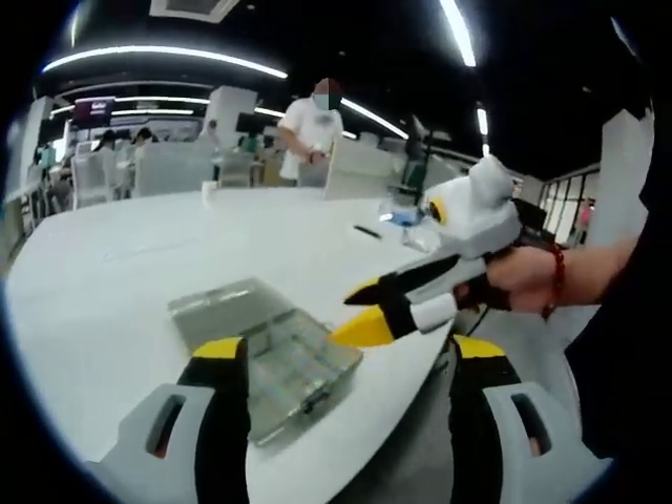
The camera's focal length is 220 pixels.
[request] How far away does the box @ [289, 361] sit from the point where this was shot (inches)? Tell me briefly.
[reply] It's 10.2 inches away.
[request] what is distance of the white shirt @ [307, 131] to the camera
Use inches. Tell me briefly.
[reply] About 58.7 inches.
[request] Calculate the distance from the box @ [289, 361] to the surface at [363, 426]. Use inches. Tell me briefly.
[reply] I'd say 5.0 inches.
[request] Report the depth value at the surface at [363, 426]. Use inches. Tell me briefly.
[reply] Around 7.4 inches.
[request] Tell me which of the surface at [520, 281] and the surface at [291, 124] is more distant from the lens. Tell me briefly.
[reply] The surface at [291, 124] is farther.
